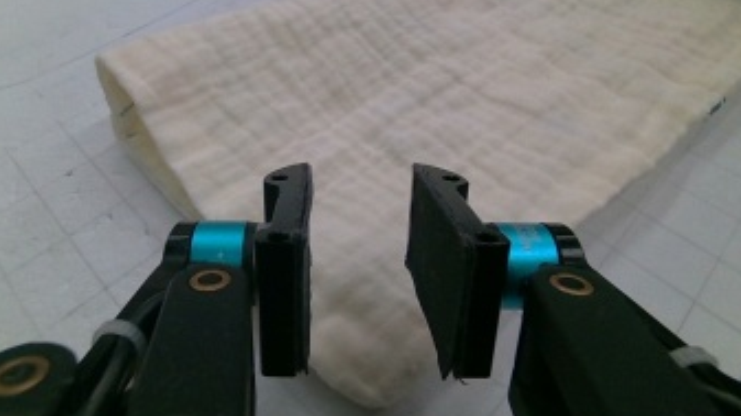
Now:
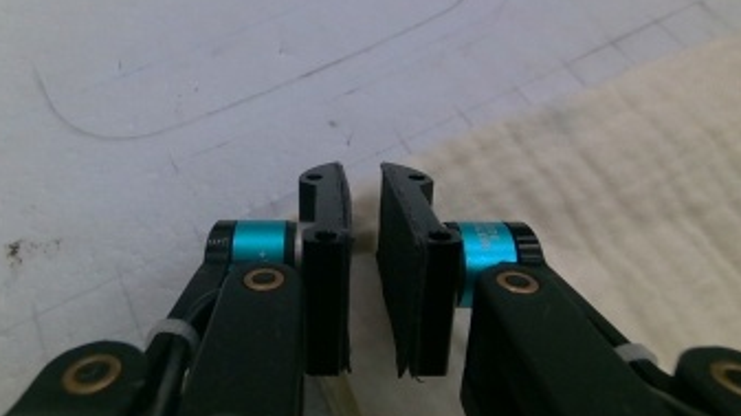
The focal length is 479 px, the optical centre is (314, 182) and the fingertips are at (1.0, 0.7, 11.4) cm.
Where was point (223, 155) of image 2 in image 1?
[73, 83]
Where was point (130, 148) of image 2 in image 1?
[8, 91]
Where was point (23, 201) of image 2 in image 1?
out of view
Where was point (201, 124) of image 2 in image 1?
[56, 71]
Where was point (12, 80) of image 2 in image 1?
out of view
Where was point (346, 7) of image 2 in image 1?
out of view
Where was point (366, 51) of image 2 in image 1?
[165, 17]
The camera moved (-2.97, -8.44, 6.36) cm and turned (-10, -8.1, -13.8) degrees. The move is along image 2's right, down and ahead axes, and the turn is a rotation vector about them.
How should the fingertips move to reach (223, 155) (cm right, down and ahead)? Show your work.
Same point in image 1: (73, 83)
Lens distortion: small
Without the rotation = (73, 83) rotated by (10, 8.1, 13.8) degrees = (180, -48)
Parallax in y = -48 - 155 = -203 px
Pixels from centre = -48 - 182 = -230 px
Depth = (focal length * move down - pixels from centre * move ahead) / parallax = (479 * (-8.44) - (-230) * 6.36) / (-203) = (-4042.76 - (-1462.8)) / (-203) = -2579.96 / (-203) = 12.7 cm
Right of the camera = (x - centre x) * depth / focal length = (223 - 314) * 12.7 / 479 = -2.4 cm
Down from the camera = (y - centre y) * depth / focal length = (155 - 182) * 12.7 / 479 = -0.7 cm
From the fingertips = (right, down, depth) - fingertips = (-2.4, -0.7, 12.7) - (1.0, 0.7, 11.4) = (-3.4, -1.4, 1.3) cm
Would closing now pinch that exact spot? no
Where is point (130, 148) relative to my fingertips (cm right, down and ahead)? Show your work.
Same point in image 1: (8, 91)
Lens distortion: small
Without the rotation = (8, 91) rotated by (10, 8.1, 13.8) degrees = (120, -52)
Parallax in y = -52 - 148 = -200 px
Pixels from centre = -52 - 182 = -234 px
Depth = (focal length * move down - pixels from centre * move ahead) / parallax = (479 * (-8.44) - (-234) * 6.36) / (-200) = (-4042.76 - (-1488.24)) / (-200) = -2554.52 / (-200) = 12.8 cm
Right of the camera = (x - centre x) * depth / focal length = (130 - 314) * 12.8 / 479 = -4.9 cm
Down from the camera = (y - centre y) * depth / focal length = (148 - 182) * 12.8 / 479 = -0.9 cm
From the fingertips = (right, down, depth) - fingertips = (-4.9, -0.9, 12.8) - (1.0, 0.7, 11.4) = (-5.9, -1.6, 1.4) cm
Would closing now pinch that exact spot? no
